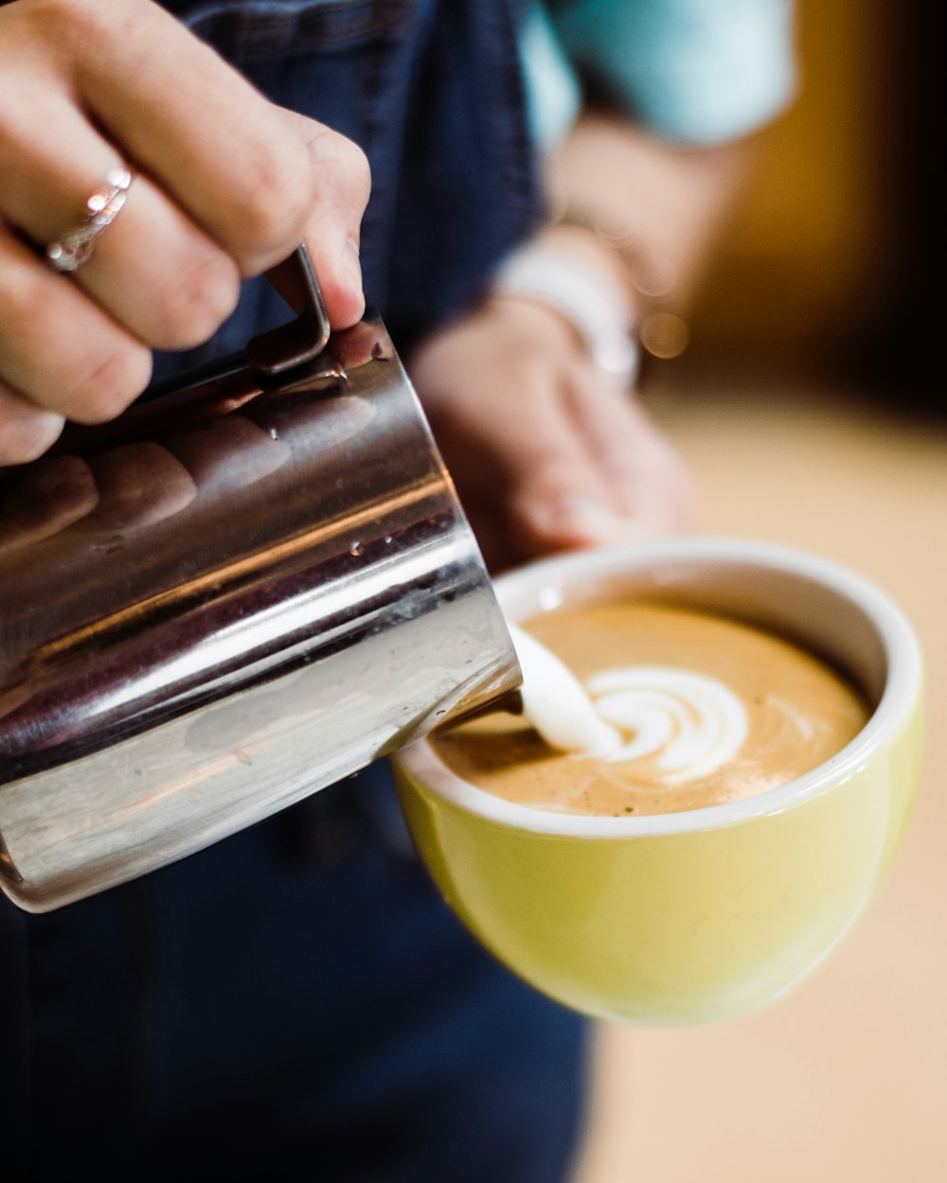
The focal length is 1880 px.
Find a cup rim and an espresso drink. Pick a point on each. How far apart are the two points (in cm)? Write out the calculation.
Cup rim: pixel (733, 809), depth ~ 33.3 cm
Espresso drink: pixel (666, 715), depth ~ 38.5 cm
Gap across the image ~ 1.5 cm
Depth gap = 38.5 - 33.3 = 5.2 cm
Distance = sqrt(gap across the image**2 + depth gap**2) = sqrt(1.5**2 + 5.2**2) = 5.4 cm
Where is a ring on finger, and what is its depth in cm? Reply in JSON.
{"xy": [93, 223], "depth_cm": 28.5}
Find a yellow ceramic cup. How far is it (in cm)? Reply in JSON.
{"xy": [697, 862], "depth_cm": 33.2}
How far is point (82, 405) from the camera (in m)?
0.29
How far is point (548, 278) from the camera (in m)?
0.55
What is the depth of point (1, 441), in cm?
29.8
